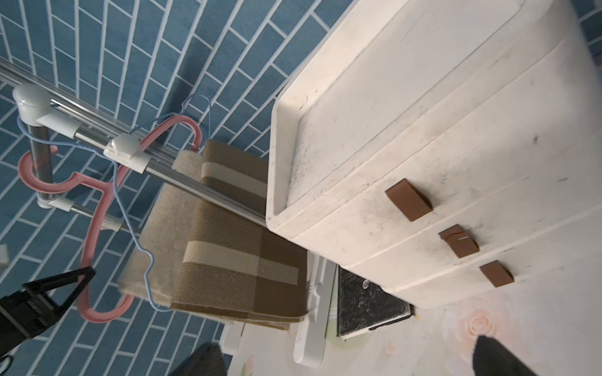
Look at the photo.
more distant: the spot at <282, 158> or the spot at <284, 1> ... spot at <284, 1>
the spot at <179, 306> depth from viewpoint (millimeters) ... 435
spatial distance the spot at <235, 64> to the spot at <284, 1> (millimeters) ... 163
the spot at <381, 34> depth estimate (millimeters) ... 305
lens-to-spot at <237, 87> distance (millimeters) ... 604
